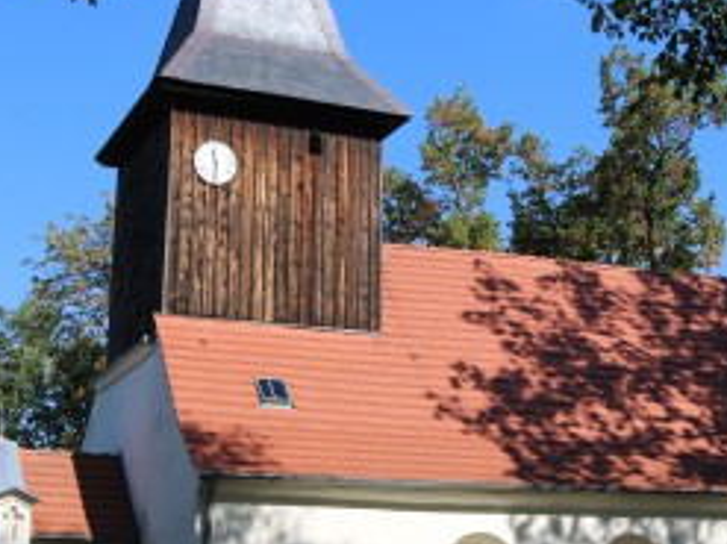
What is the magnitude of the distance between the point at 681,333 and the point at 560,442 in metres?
4.29

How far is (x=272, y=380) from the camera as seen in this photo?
2270 centimetres

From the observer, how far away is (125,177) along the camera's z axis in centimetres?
2671

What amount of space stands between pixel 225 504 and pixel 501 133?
67.4 feet

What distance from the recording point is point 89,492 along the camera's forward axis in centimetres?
2404

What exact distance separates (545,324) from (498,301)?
916 mm

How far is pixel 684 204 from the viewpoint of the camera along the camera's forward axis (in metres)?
37.0

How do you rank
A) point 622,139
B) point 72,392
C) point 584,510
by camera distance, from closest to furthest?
point 584,510, point 622,139, point 72,392

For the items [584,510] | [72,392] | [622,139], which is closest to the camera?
[584,510]

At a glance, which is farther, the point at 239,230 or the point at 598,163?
the point at 598,163

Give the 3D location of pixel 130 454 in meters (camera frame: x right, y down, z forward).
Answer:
(-3.70, 2.92, 24.44)

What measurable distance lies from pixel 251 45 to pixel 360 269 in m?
4.14

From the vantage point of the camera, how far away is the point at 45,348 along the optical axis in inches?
1757

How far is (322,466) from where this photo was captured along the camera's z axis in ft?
70.0

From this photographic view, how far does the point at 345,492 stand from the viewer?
21398 mm

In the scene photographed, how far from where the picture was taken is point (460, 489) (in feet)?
71.7

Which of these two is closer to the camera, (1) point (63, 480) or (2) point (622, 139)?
(1) point (63, 480)

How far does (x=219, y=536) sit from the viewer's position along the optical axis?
68.5 feet

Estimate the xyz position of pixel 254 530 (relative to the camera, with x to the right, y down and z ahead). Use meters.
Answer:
(-1.50, 3.61, 21.07)

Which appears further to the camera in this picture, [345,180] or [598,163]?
[598,163]

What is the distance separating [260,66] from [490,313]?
563 cm

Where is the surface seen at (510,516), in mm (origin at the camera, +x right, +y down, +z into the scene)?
(2199, 3651, 22278)

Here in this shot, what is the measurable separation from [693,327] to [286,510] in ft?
29.5
